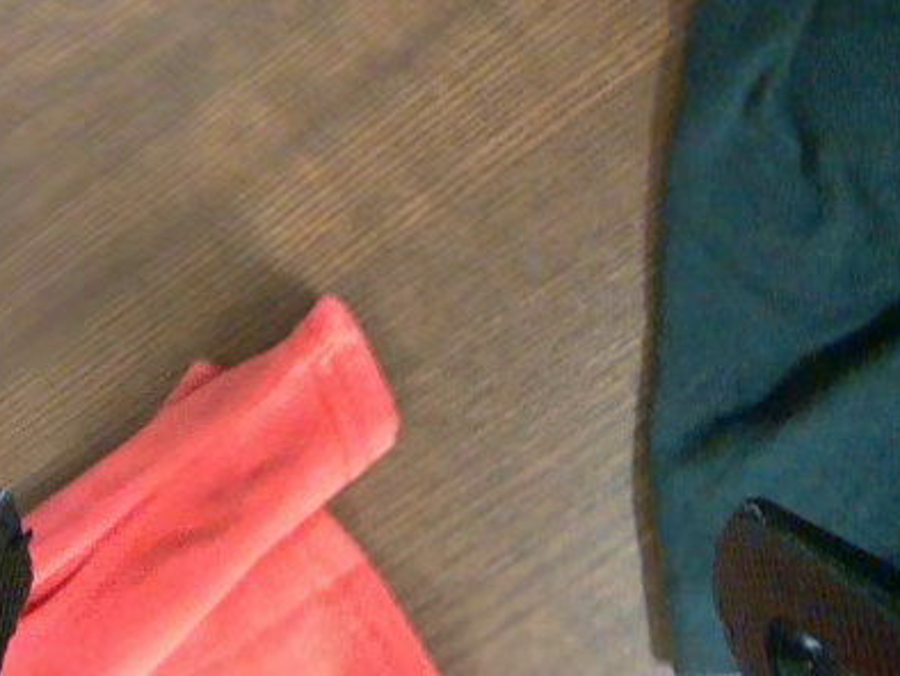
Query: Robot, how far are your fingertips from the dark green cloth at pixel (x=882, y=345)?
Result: 0.167 meters
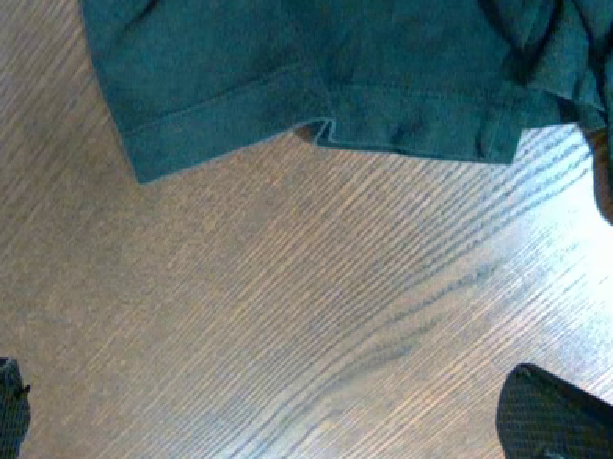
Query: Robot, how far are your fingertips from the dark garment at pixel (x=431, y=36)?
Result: 0.156 meters
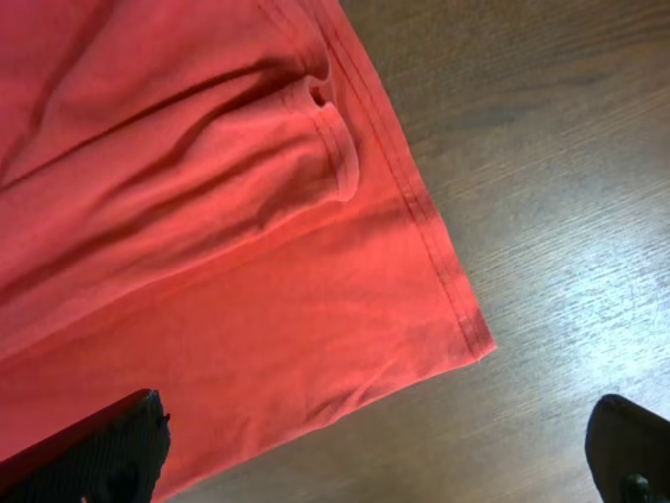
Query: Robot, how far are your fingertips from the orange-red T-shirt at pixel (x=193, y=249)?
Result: 0.194 meters
